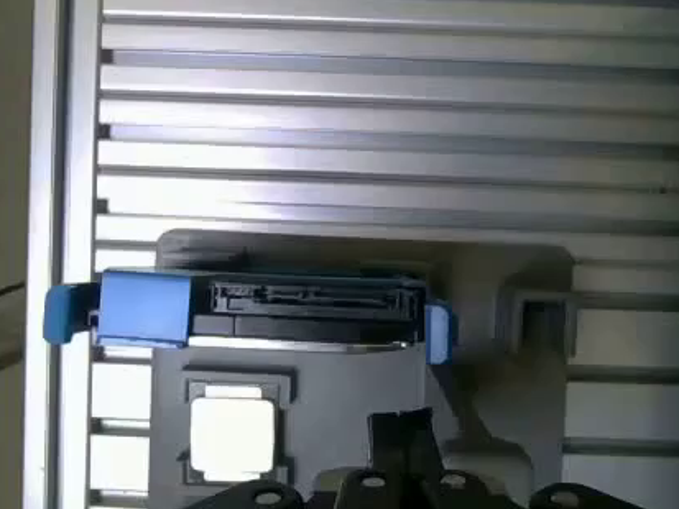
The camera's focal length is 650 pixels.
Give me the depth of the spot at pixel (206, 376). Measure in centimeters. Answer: 34.0 cm
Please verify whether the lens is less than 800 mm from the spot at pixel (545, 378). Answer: Yep
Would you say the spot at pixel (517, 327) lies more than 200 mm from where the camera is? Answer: Yep
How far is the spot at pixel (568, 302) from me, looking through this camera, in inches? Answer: 12.2 in
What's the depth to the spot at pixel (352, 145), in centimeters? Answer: 34.7 cm
